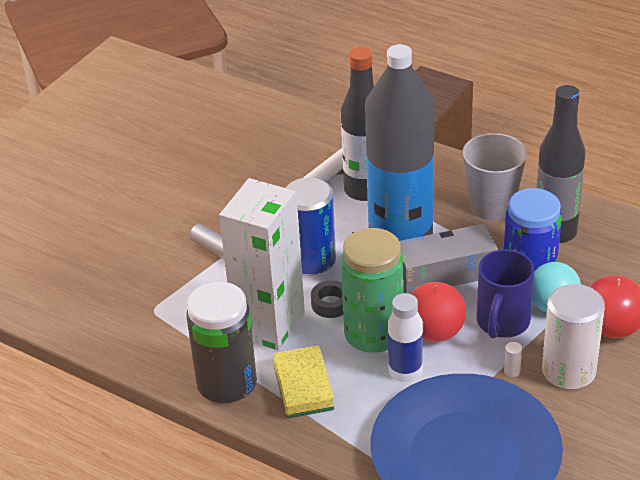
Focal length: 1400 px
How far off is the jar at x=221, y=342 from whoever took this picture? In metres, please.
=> 1.64
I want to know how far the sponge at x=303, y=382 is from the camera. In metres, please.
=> 1.70
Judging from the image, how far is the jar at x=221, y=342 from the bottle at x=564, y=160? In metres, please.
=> 0.52
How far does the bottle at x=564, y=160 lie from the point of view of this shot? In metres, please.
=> 1.81
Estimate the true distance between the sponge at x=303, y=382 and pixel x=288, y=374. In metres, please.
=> 0.02
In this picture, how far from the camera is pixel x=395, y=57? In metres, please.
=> 1.71
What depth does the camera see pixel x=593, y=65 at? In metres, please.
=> 3.84
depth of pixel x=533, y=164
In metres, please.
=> 3.53
